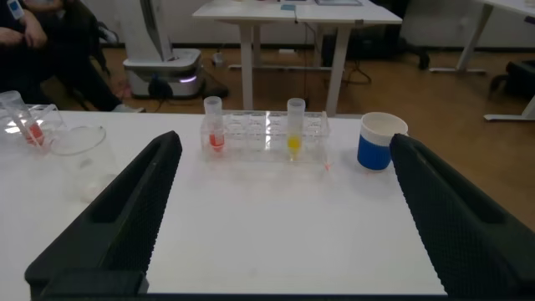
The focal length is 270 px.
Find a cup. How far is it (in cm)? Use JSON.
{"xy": [383, 124], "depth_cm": 48.8}
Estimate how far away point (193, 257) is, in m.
0.373
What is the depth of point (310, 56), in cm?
307.1
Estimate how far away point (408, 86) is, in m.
2.460
